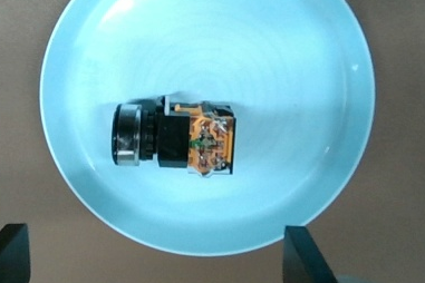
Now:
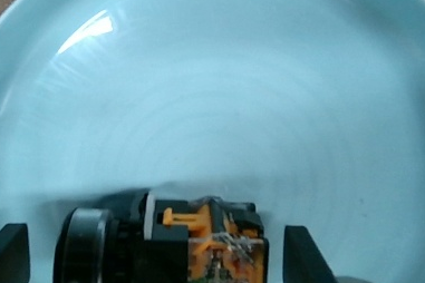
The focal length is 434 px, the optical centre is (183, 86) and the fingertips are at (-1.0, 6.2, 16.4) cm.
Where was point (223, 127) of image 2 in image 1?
[211, 57]
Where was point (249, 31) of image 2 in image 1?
out of view
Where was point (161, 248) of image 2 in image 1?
[174, 120]
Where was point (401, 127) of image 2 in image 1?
[318, 60]
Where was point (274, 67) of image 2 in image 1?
[243, 21]
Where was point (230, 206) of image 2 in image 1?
[214, 106]
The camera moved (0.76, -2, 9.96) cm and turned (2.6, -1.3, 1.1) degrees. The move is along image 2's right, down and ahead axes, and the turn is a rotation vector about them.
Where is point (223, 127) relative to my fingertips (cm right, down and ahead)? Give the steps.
Same point in image 1: (211, 57)
Lens distortion: small
With the camera's turn undone = (211, 57) rotated by (-2.6, 1.3, -1.1) degrees = (220, 76)
Shift in y = 76 - 127 = -51 px
Pixels from centre = 76 - 86 = -10 px
Depth = (focal length * move down - pixels from centre * move ahead) / shift = (434 * (-2) - (-10) * 9.96) / (-51) = (-868 - (-99.6)) / (-51) = -768.4 / (-51) = 15.1 cm
Right of the camera = (x - centre x) * depth / focal length = (223 - 183) * 15.1 / 434 = 1.4 cm
Down from the camera = (y - centre y) * depth / focal length = (127 - 86) * 15.1 / 434 = 1.4 cm
Offset = (right, down, depth) - fingertips = (1.4, 1.4, 15.1) - (-1.0, 6.2, 16.4) = (2.4, -4.8, -1.3) cm
Between the fingers? no
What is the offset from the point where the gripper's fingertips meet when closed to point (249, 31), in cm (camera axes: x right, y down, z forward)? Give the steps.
Same point in image 1: out of view, so can't triangulate
Depth: about 14.6 cm
Right of the camera = (x - centre x) * depth / focal length = (249 - 183) * 14.6 / 434 = 2.2 cm
Down from the camera = (y - centre y) * depth / focal length = (31 - 86) * 14.6 / 434 = -1.9 cm
Offset = (right, down, depth) - fingertips = (2.2, -1.9, 14.6) - (-1.0, 6.2, 16.4) = (3.2, -8.1, -1.8) cm
Between the fingers? no
